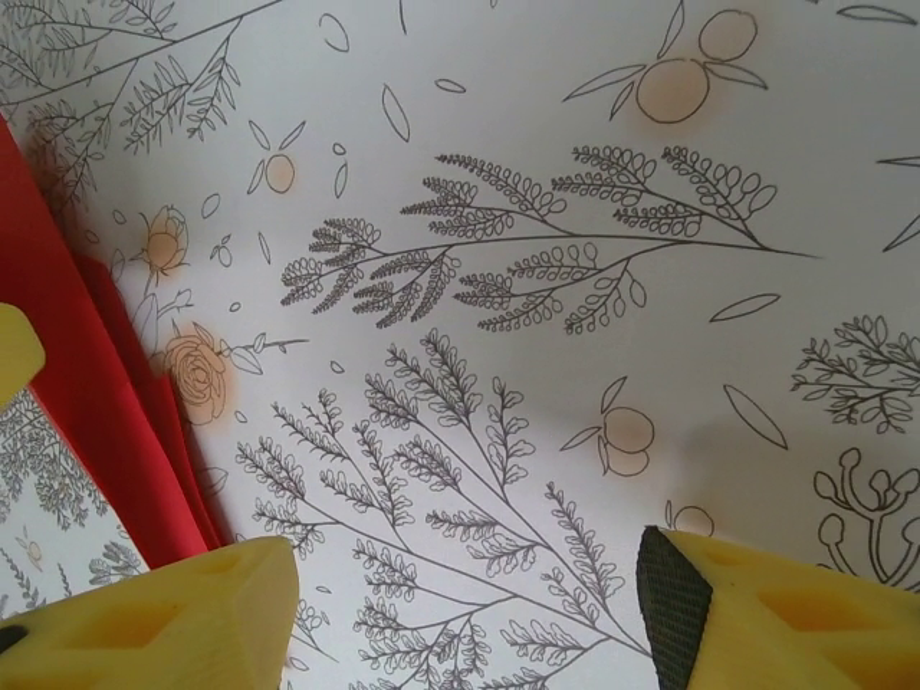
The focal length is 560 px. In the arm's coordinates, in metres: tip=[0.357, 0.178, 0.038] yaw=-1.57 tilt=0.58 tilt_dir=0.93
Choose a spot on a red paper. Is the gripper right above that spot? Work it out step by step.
Red paper: at (86, 361)
Going straight down, the gripper lands at: (529, 503)
Offset right in the picture ≈ -0.137 m
Offset up in the picture ≈ 0.025 m
Picture right, in the arm's axes = (cos(yaw), sin(yaw)) = (cos(-1.57), sin(-1.57)) = (0.001, -1.000)
Picture up, in the arm's axes = (-sin(yaw), cos(yaw)) = (1.000, 0.001)
Move = offset right * picture right + offset up * picture up = -0.137 * (0.001, -1.000) + 0.025 * (1.000, 0.001) = (0.025, 0.137) m
New position = tip + move = (0.357, 0.178) + (0.025, 0.137) = (0.382, 0.315) m
Length of the move = sqrt(0.025^2 + 0.137^2) = 0.139 m
Lined up (within 0.02 m)? 0.139 >= 0.02, so no
